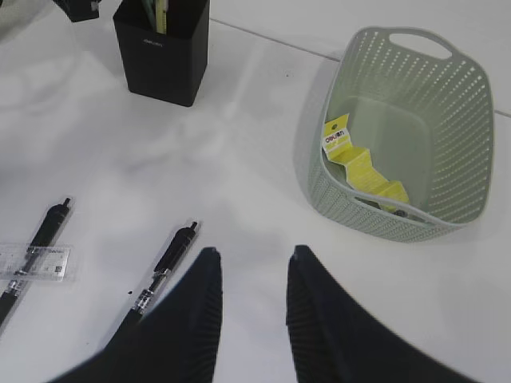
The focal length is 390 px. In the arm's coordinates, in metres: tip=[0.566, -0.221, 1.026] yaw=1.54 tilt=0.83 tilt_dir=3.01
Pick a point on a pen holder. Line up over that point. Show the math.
Pen holder: pixel (165, 65)
Going straight down, the gripper lands at: (218, 312)
Offset right in the picture ≈ -0.060 m
Offset up in the picture ≈ 0.232 m
Picture right, in the arm's axes = (cos(yaw), sin(yaw)) = (cos(1.54), sin(1.54)) = (0.031, 1.000)
Picture up, in the arm's axes = (-sin(yaw), cos(yaw)) = (-1.000, 0.031)
Move = offset right × picture right + offset up × picture up = -0.060 × (0.031, 1.000) + 0.232 × (-1.000, 0.031) = (-0.234, -0.053) m
New position = tip + move = (0.566, -0.221) + (-0.234, -0.053) = (0.332, -0.274) m
Distance to move = √((-0.234)² + (-0.053)²) = 0.240 m
Lined up before the move (within 0.02 m)? 0.240 ≥ 0.02, so no
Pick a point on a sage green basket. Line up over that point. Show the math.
Sage green basket: pixel (419, 108)
Going straight down, the gripper lands at: (218, 312)
Offset right in the picture ≈ 0.236 m
Offset up in the picture ≈ 0.232 m
Picture right, in the arm's axes = (cos(yaw), sin(yaw)) = (cos(1.54), sin(1.54)) = (0.031, 1.000)
Picture up, in the arm's axes = (-sin(yaw), cos(yaw)) = (-1.000, 0.031)
Move = offset right × picture right + offset up × picture up = 0.236 × (0.031, 1.000) + 0.232 × (-1.000, 0.031) = (-0.225, 0.243) m
New position = tip + move = (0.566, -0.221) + (-0.225, 0.243) = (0.341, 0.022) m
Distance to move = √((-0.225)² + 0.243²) = 0.331 m
Lined up before the move (within 0.02 m)? 0.331 ≥ 0.02, so no
